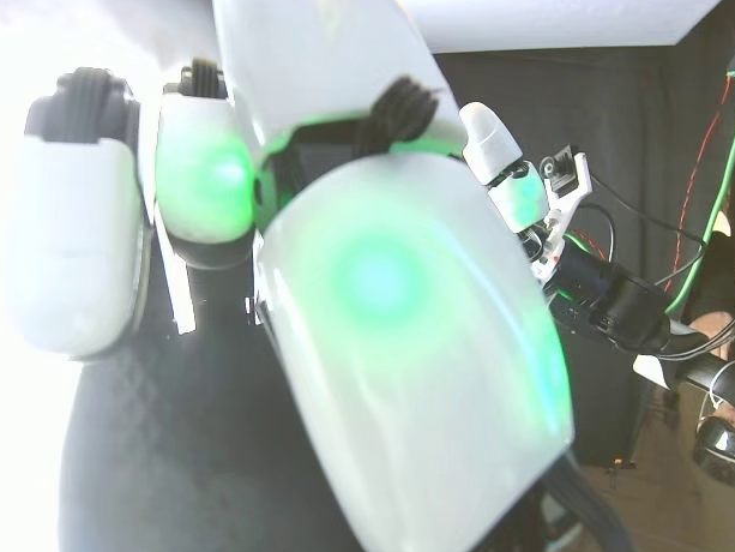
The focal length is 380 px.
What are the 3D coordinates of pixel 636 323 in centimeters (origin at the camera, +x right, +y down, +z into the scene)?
(22.7, 4.0, 31.2)

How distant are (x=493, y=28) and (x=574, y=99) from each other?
0.37m

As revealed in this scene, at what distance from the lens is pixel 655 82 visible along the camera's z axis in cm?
75.3

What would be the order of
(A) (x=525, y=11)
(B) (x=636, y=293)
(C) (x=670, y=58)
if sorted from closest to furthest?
(B) (x=636, y=293), (A) (x=525, y=11), (C) (x=670, y=58)

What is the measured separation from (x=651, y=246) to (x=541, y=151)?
1.057 feet

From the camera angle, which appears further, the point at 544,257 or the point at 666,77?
the point at 666,77

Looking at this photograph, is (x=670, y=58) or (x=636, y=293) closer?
(x=636, y=293)

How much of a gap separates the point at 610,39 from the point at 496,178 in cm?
45.0

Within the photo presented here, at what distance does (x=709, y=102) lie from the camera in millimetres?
742

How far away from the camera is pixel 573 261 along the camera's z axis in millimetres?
314

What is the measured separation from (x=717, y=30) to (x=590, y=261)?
797 mm

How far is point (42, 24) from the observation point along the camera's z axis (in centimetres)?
31.5

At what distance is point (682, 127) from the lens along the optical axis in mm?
760

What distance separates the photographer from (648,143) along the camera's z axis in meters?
0.78

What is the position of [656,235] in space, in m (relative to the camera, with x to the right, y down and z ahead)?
(0.633, -0.089, 0.811)

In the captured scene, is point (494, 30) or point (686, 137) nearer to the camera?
point (494, 30)

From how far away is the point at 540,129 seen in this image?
818mm

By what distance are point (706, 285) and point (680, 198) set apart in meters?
0.20

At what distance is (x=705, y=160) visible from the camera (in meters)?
0.77

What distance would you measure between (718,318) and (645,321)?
0.72 meters

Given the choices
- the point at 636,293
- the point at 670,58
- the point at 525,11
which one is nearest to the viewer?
the point at 636,293

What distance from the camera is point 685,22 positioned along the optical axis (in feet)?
1.48

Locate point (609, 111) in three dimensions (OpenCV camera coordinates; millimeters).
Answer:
(501, -342, 780)
